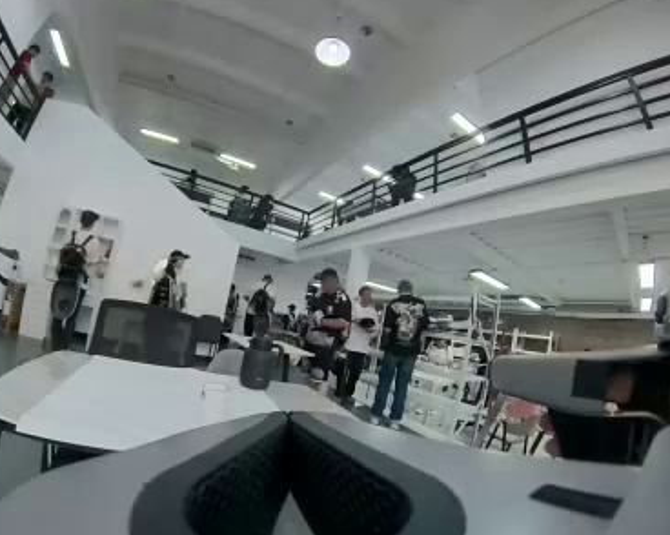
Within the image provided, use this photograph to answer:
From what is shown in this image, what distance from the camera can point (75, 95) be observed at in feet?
11.383

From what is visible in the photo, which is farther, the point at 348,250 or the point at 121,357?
the point at 348,250

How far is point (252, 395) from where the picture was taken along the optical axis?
922 mm

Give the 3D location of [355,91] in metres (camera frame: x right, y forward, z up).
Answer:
(0.508, 5.102, 3.530)

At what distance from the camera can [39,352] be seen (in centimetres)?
179.6

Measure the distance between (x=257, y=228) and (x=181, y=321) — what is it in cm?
470.7

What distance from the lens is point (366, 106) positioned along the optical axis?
512.7 cm

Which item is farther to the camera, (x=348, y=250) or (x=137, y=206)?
(x=348, y=250)

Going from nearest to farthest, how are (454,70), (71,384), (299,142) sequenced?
1. (71,384)
2. (454,70)
3. (299,142)

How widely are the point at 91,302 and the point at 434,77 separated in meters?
6.141

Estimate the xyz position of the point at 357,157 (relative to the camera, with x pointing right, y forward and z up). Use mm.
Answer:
(539, 5935, 2431)

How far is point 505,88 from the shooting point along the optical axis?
343.3 cm

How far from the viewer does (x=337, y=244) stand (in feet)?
15.356

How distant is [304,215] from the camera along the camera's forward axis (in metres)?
5.997

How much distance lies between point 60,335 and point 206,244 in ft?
7.674

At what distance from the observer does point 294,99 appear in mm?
5220

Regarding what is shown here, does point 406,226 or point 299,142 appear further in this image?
point 299,142

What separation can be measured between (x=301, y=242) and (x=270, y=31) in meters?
3.991

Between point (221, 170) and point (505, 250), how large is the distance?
6.225m

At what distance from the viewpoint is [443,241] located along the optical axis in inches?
136.90

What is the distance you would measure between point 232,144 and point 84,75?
3663 mm

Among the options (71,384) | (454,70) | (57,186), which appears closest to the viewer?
(71,384)

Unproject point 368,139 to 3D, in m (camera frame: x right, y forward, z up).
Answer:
(0.710, 5.257, 2.537)
